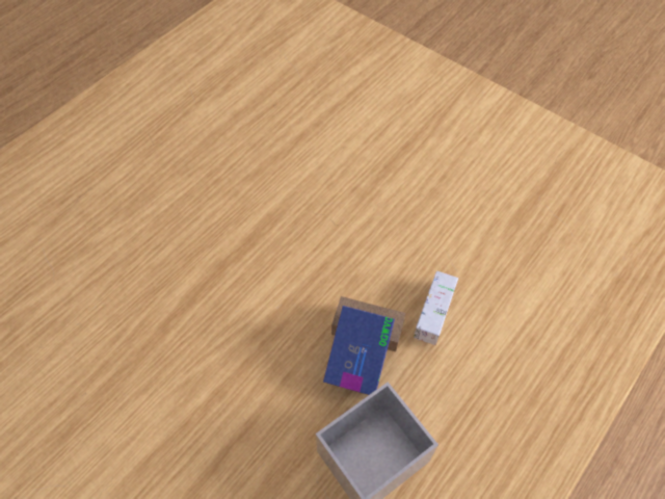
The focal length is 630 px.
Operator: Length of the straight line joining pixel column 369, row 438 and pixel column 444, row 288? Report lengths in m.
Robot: 0.162
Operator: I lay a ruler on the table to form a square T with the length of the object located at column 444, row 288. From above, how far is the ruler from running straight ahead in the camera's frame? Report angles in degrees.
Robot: 68
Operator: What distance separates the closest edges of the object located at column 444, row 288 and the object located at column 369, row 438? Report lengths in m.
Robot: 0.073
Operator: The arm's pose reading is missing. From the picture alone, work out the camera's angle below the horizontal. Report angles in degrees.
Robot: 58
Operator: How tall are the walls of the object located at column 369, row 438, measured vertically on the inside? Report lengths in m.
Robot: 0.054
